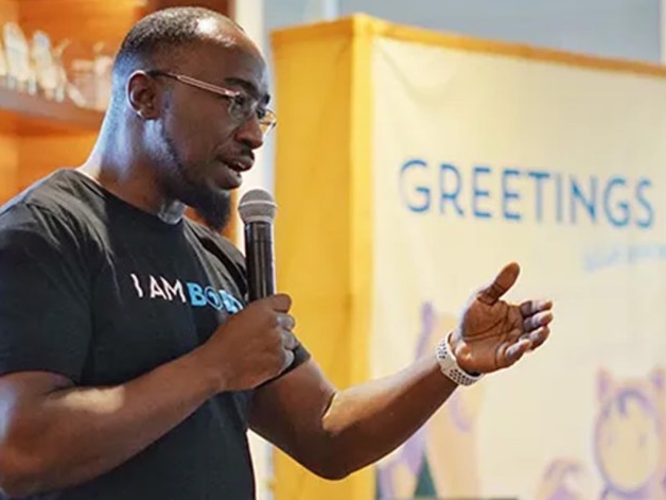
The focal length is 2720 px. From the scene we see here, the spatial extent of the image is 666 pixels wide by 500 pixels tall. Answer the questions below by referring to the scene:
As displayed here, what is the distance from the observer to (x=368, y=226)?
6.17m

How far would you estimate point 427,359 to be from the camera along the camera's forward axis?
3.54m

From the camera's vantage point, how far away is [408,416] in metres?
3.56

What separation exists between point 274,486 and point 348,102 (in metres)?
0.92

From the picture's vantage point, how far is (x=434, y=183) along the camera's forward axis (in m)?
6.45

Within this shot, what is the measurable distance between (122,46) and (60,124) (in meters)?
2.96

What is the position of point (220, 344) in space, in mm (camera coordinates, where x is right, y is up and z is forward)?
(-119, -99, 2862)

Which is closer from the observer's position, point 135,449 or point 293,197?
point 135,449

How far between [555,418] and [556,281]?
35 centimetres

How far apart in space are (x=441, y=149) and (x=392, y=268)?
37 centimetres

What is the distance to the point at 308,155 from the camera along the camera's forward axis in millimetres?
6290

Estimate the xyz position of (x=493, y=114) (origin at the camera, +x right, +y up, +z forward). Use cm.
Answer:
(40, 33, 670)

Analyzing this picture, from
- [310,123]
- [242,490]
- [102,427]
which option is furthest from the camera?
[310,123]

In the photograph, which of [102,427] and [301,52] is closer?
[102,427]

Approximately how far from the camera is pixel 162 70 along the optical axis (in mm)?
3160

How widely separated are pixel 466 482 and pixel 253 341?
3.72 metres

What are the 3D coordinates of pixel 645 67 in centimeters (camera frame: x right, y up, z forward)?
(84, 49, 734)

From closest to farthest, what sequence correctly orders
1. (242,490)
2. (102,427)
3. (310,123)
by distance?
(102,427) → (242,490) → (310,123)

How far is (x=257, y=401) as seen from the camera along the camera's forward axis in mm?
3634

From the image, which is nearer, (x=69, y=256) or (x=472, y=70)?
(x=69, y=256)

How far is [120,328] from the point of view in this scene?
2998mm

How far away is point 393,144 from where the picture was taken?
247 inches

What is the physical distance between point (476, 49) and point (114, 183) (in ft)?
11.4
